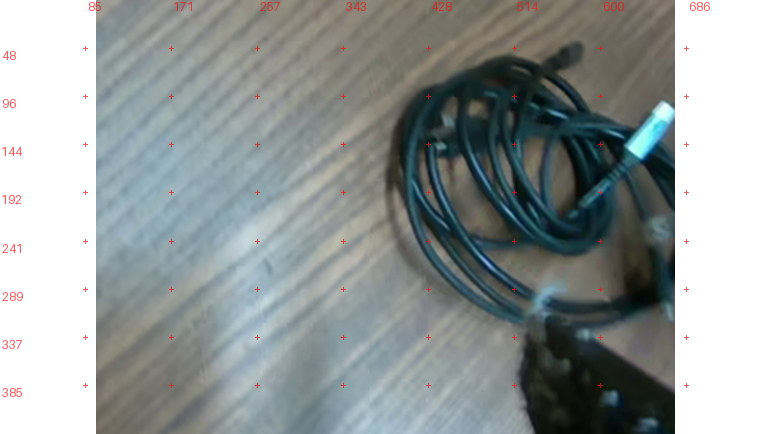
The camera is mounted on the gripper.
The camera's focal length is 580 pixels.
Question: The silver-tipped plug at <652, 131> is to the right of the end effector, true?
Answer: Yep

